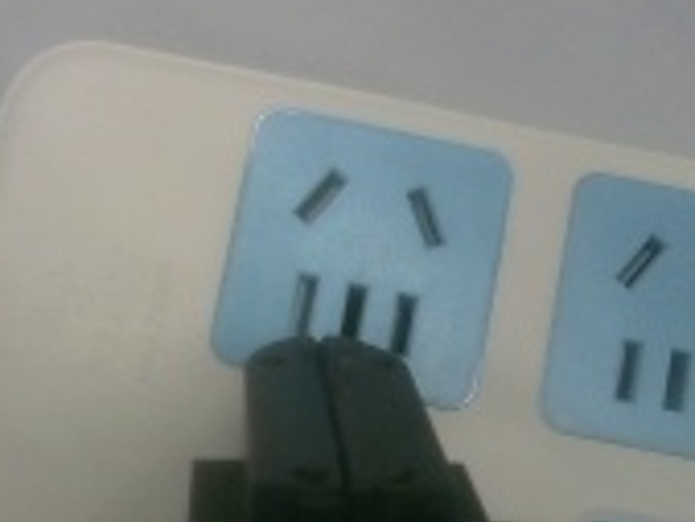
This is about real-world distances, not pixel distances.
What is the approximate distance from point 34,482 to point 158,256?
3.2 cm

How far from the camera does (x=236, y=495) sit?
0.082 metres

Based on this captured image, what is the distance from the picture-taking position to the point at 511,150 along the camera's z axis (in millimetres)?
123

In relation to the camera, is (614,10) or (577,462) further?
(614,10)

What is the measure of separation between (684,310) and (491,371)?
0.087 ft

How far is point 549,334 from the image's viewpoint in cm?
11.8

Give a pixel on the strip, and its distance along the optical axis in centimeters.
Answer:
(88, 310), 11.1 centimeters

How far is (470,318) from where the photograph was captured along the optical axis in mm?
117

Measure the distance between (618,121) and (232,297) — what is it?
8.0cm

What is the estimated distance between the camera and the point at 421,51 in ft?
0.514

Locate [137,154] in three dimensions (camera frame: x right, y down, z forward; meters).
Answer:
(-0.027, -0.014, 0.116)

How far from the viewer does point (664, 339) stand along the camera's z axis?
0.120 meters

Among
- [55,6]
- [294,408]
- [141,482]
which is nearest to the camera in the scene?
[294,408]

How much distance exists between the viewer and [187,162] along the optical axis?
11.6cm

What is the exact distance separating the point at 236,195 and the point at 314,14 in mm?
51

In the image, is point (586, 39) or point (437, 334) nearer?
point (437, 334)

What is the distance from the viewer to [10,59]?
0.478 feet

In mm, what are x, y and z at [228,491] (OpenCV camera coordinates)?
(-11, 22, 82)
